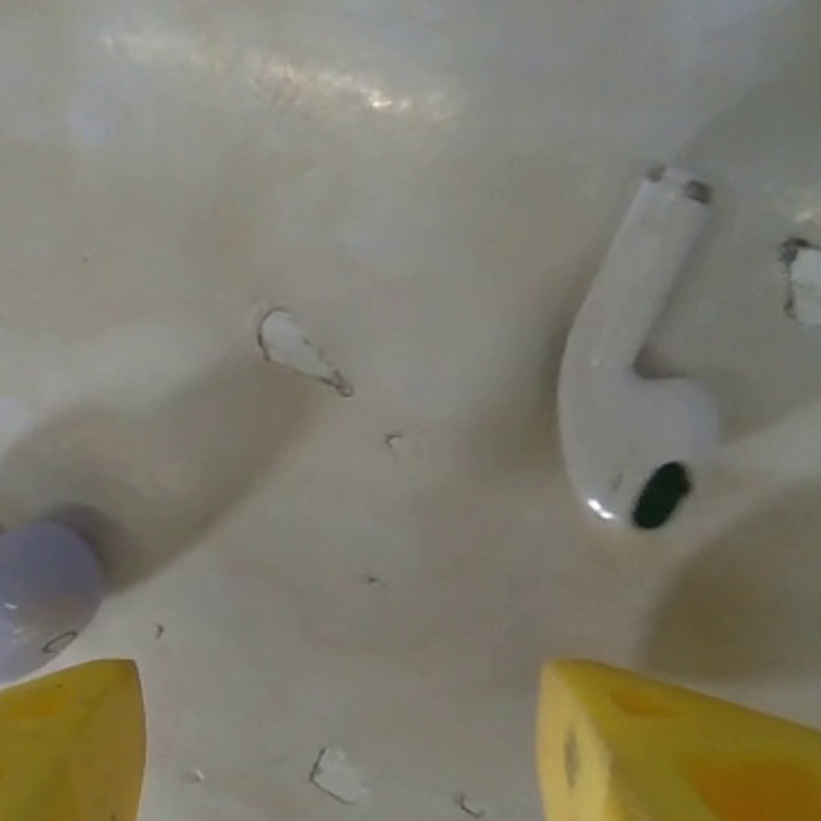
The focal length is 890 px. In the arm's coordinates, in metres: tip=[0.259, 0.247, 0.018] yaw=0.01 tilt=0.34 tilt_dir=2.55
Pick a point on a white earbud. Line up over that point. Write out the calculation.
White earbud: at (640, 438)
Where the gripper would land: (361, 657)
Offset right in the image ≈ 0.028 m
Offset up in the image ≈ 0.029 m
Image right, in the arm's axes = (cos(yaw), sin(yaw)) = (cos(0.01), sin(0.01)) = (1.000, 0.010)
Image up, in the arm's axes = (-sin(yaw), cos(yaw)) = (-0.010, 1.000)
Move = offset right * image right + offset up * image up = 0.028 * (1.000, 0.010) + 0.029 * (-0.010, 1.000) = (0.028, 0.029) m
New position = tip + move = (0.259, 0.247) + (0.028, 0.029) = (0.287, 0.276) m
Distance to move = sqrt(0.028^2 + 0.029^2) = 0.040 m
Lined up already (within 0.02 m)? 0.040 >= 0.02, so no
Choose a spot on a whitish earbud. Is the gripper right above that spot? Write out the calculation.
Whitish earbud: at (7, 602)
Where the gripper would land: (361, 657)
Offset right in the image ≈ -0.038 m
Offset up in the image ≈ 0.007 m
Image right, in the arm's axes = (cos(yaw), sin(yaw)) = (cos(0.01), sin(0.01)) = (1.000, 0.010)
Image up, in the arm's axes = (-sin(yaw), cos(yaw)) = (-0.010, 1.000)
Move = offset right * image right + offset up * image up = -0.038 * (1.000, 0.010) + 0.007 * (-0.010, 1.000) = (-0.038, 0.007) m
New position = tip + move = (0.259, 0.247) + (-0.038, 0.007) = (0.221, 0.254) m
Distance to move = sqrt((-0.038)^2 + 0.007^2) = 0.039 m
Lined up (within 0.02 m)? 0.039 >= 0.02, so no
